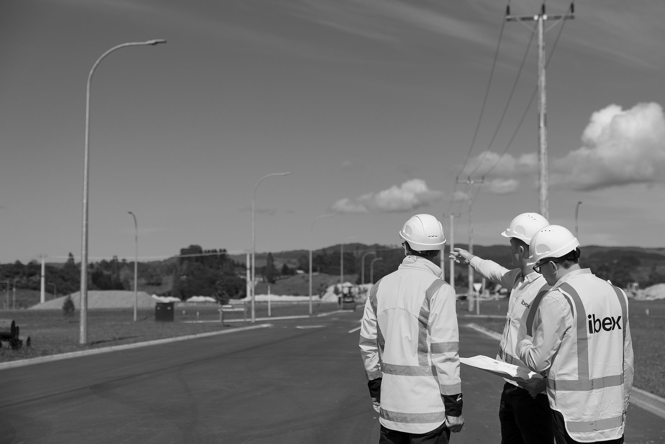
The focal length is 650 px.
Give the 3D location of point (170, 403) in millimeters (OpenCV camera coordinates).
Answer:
(-2388, 2675, 9609)

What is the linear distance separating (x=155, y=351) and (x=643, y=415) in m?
13.7

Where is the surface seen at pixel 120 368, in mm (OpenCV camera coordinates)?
(-4650, 3204, 14258)

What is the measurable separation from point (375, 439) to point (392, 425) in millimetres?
3686

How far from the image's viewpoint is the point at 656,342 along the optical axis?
20828 mm

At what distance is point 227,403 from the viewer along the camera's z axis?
9.67m

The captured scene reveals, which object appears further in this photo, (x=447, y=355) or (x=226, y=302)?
(x=226, y=302)

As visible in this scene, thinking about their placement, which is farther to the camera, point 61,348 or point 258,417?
point 61,348

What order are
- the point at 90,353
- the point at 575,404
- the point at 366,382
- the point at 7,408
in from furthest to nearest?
1. the point at 90,353
2. the point at 366,382
3. the point at 7,408
4. the point at 575,404

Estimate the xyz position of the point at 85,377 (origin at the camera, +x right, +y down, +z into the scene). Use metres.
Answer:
(-4.85, 3.04, 12.78)

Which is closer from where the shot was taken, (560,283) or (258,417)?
(560,283)

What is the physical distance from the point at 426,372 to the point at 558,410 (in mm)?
762

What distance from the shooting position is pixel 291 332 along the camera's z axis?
27.9 meters

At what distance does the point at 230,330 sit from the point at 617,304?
28057 mm

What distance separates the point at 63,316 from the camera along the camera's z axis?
60.9 meters

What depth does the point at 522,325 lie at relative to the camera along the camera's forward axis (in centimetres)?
459

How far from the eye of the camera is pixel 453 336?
3.82 meters

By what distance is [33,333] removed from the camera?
27281 millimetres

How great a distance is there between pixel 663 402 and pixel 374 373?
726 centimetres

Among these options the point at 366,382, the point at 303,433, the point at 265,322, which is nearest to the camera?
the point at 303,433

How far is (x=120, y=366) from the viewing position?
1469 cm

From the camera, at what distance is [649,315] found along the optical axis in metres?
49.0

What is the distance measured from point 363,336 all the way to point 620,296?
158 centimetres
